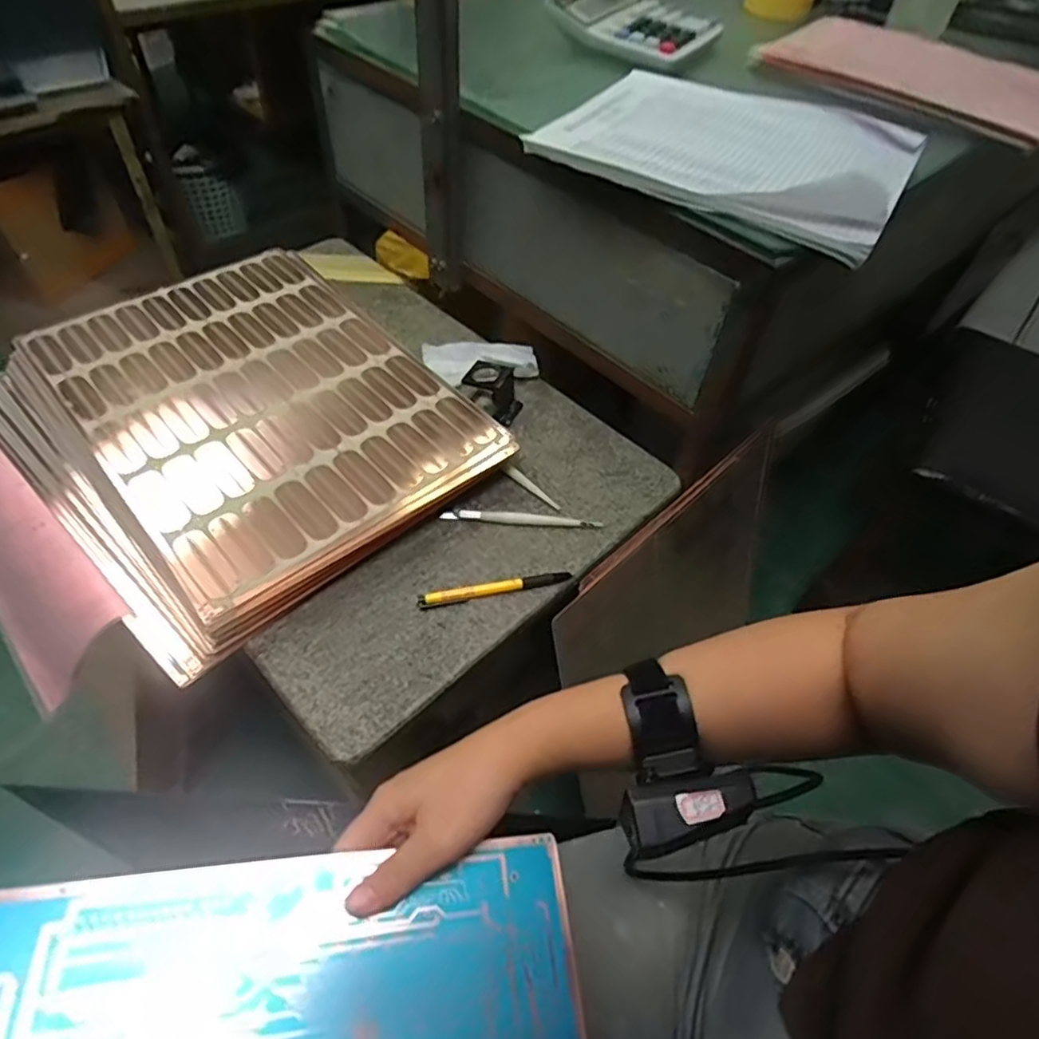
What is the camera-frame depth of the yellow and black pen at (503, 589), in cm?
54.6
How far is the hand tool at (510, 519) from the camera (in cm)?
59.1
